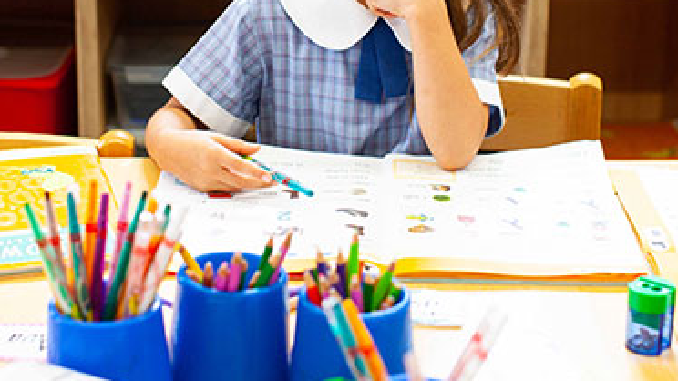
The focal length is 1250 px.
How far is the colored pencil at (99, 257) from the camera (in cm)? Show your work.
Edge pixels: (101, 194), (96, 321)
Real size across the line of sight ≈ 8.6 cm
Size in pixels = √((101 - 96)² + (321 - 194)²) = 127 px
Depth = focal length × real size / size in pixels = 1250 × 8.6 / 127 = 84.6 cm
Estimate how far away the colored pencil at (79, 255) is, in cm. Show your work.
Edge pixels: (71, 192), (83, 319)
Real size across the line of sight ≈ 8.5 cm
Size in pixels = √((83 - 71)² + (319 - 192)²) = 128 px
Depth = focal length × real size / size in pixels = 1250 × 8.5 / 128 = 83.0 cm
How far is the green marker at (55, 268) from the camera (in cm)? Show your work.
Edge pixels: (33, 206), (69, 316)
Real size across the line of sight ≈ 7.7 cm
Size in pixels = √((69 - 33)² + (316 - 206)²) = 116 px
Depth = focal length × real size / size in pixels = 1250 × 7.7 / 116 = 83.0 cm
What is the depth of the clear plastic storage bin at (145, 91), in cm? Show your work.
Edge pixels: (201, 25), (138, 139)
Real size across the line of sight ≈ 24.3 cm
Size in pixels = √((201 - 138)² + (139 - 25)²) = 130 px
Depth = focal length × real size / size in pixels = 1250 × 24.3 / 130 = 233.7 cm
